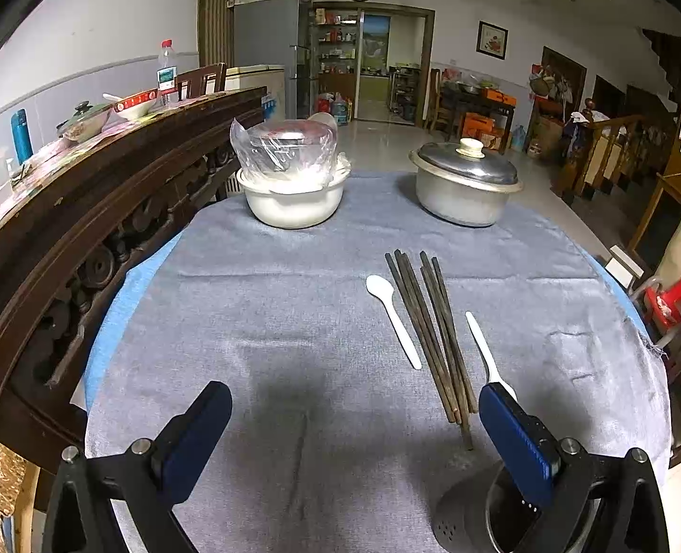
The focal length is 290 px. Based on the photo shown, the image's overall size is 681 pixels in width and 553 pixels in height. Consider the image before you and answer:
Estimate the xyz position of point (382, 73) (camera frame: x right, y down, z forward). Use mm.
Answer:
(627, -3340, 3873)

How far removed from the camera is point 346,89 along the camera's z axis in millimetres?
3694

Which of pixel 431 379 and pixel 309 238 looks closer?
pixel 431 379

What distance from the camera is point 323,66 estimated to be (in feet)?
11.41

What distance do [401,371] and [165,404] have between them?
17.9 centimetres

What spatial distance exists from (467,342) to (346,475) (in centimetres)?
14.6

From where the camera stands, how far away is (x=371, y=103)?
423.4 cm

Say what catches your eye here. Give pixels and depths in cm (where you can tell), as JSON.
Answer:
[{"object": "dark carved wooden counter", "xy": [69, 203]}, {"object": "lidded metal pot", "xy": [465, 187], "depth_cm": 34.1}, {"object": "white bowl", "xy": [294, 198], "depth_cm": 31.3}, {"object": "dark perforated metal utensil holder", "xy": [484, 515]}]

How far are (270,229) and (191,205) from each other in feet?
0.81

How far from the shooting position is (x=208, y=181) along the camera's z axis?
1.761 ft

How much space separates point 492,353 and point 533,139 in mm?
4872

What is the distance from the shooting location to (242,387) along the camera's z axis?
0.19m

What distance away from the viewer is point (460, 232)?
0.36 meters

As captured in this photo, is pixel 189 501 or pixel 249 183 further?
pixel 249 183

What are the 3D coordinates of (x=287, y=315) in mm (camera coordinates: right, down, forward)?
(-45, 33, 241)

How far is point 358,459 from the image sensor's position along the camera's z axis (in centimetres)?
15.3

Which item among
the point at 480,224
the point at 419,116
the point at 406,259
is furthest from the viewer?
the point at 419,116

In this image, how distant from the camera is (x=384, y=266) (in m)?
0.29
